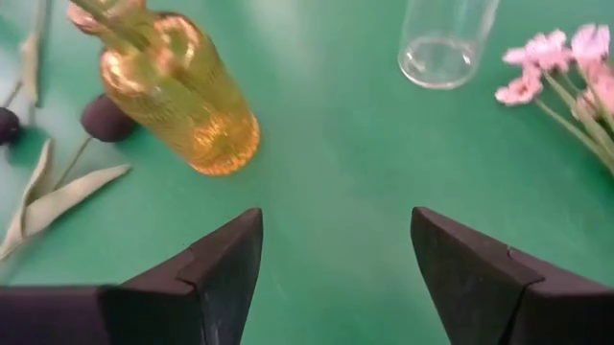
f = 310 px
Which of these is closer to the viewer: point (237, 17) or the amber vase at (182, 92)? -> amber vase at (182, 92)
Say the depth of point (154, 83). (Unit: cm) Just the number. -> 16.0
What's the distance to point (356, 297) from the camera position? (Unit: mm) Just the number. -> 187
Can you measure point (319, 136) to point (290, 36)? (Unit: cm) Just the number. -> 11.8
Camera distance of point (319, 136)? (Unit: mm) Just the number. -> 241
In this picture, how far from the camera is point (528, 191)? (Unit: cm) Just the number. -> 19.5
